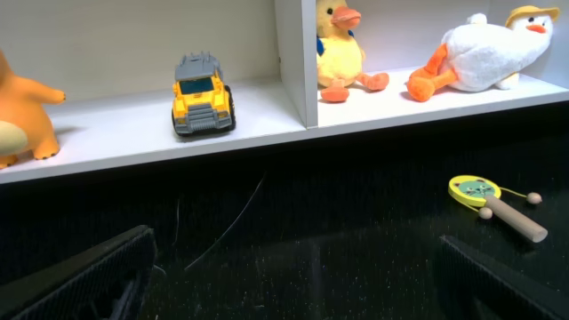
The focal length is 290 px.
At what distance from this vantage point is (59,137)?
33.5cm

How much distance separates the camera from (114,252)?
0.08 meters

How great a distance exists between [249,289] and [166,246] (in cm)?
10.9

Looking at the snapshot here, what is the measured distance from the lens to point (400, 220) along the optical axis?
1.021 feet

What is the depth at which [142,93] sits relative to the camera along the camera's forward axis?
0.44 metres

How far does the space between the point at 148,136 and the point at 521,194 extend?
43.0 centimetres

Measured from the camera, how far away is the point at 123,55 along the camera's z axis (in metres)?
0.42

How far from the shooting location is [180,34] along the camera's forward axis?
415mm

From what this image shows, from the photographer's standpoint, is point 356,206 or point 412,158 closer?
point 356,206

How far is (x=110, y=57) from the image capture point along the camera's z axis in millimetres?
417

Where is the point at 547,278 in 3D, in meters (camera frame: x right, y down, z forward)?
(0.228, 0.100, 0.242)

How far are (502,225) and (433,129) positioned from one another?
221mm

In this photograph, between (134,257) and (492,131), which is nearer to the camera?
(134,257)

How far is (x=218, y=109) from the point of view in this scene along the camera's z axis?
0.28 metres

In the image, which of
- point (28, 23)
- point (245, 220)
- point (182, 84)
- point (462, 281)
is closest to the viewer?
point (462, 281)

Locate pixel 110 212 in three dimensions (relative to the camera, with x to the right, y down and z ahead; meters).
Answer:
(-0.212, 0.066, 0.363)

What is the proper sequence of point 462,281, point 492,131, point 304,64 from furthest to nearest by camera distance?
point 492,131 → point 304,64 → point 462,281

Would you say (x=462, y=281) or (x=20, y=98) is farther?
(x=20, y=98)

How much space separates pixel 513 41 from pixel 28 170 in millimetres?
523

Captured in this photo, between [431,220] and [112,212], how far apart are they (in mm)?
380

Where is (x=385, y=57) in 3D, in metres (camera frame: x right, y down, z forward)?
(0.161, -0.156, 0.431)

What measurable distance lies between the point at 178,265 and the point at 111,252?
226mm

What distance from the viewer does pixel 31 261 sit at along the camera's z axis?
1.001 feet
